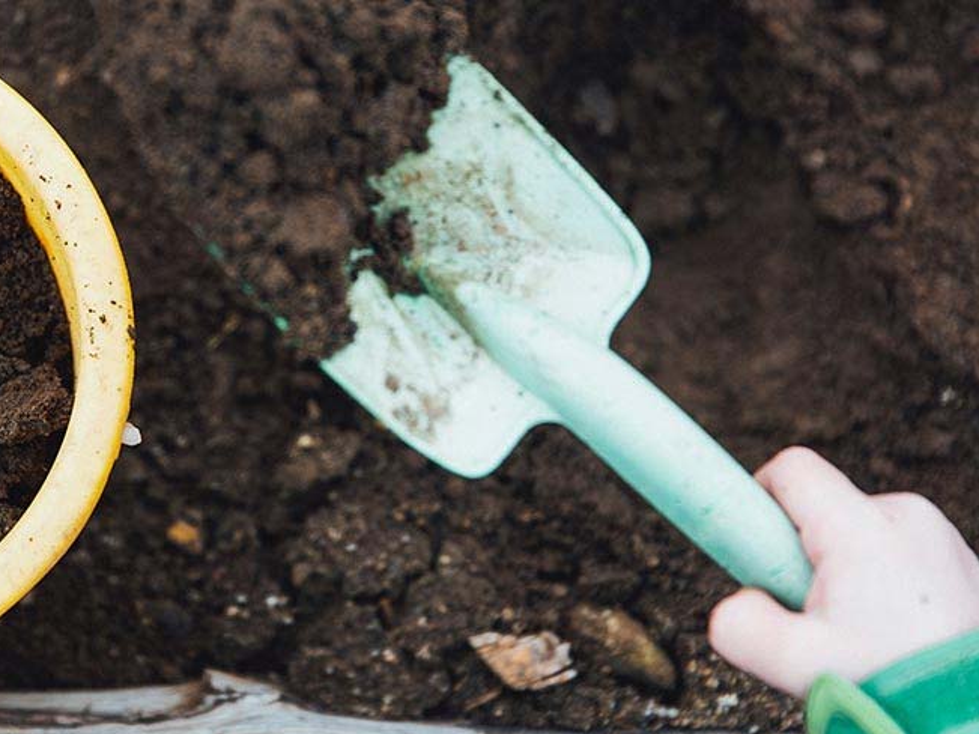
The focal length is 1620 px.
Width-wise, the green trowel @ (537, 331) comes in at 81 mm.
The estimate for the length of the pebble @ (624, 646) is 34 mm.
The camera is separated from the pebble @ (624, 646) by 429 mm.
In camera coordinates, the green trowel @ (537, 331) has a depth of 415 mm.
